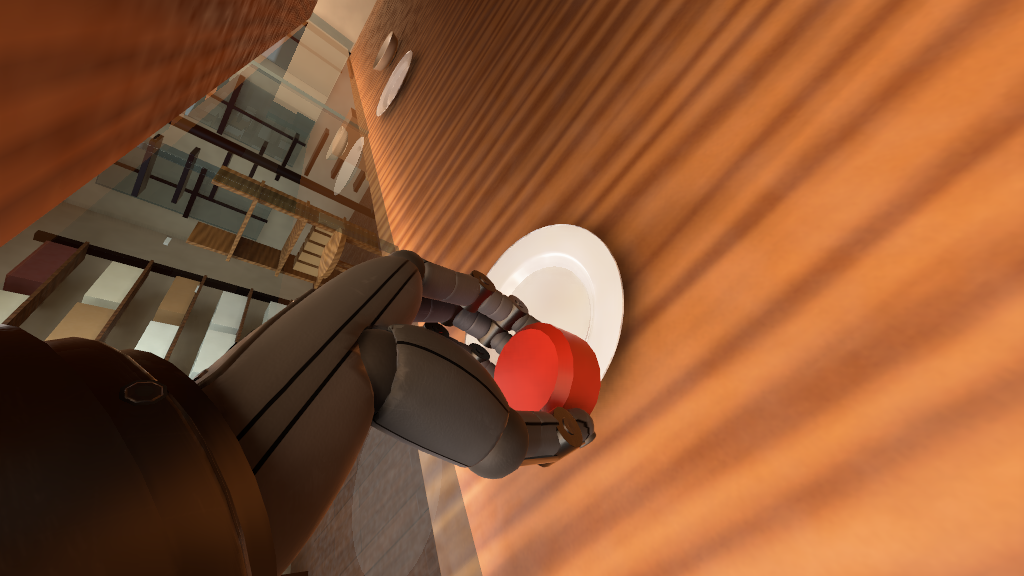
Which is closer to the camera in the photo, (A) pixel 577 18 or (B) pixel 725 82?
(B) pixel 725 82

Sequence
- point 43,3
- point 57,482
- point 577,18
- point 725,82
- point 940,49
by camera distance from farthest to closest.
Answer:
1. point 577,18
2. point 725,82
3. point 940,49
4. point 43,3
5. point 57,482

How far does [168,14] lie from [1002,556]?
0.649 metres

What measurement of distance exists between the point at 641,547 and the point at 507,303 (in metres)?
0.217

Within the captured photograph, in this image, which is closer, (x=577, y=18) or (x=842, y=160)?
(x=842, y=160)

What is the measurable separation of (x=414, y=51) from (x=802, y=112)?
56.86 inches

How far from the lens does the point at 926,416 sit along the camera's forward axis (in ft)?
0.584

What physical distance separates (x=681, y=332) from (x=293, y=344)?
0.901 feet

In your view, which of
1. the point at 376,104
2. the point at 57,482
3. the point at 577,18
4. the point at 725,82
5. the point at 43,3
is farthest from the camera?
the point at 376,104

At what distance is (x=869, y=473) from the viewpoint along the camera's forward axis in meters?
0.185

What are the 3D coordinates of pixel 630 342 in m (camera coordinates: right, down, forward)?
(0.102, 0.047, 0.308)

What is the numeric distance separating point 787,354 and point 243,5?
2.815ft

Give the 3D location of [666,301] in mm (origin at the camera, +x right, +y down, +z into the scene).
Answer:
(128, 11, 296)

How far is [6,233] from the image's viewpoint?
0.762ft

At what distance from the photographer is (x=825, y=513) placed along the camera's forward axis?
7.55 inches

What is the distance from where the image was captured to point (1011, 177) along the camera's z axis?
0.603 ft

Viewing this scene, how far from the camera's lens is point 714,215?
0.955ft

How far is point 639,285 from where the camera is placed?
0.320 m

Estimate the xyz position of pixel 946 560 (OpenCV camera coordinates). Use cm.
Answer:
(19.4, 12.2, 16.0)

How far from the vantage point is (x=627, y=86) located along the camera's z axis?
1.376 feet

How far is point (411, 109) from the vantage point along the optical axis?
109.7 centimetres

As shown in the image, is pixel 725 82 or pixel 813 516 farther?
pixel 725 82

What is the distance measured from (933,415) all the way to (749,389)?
0.078 m
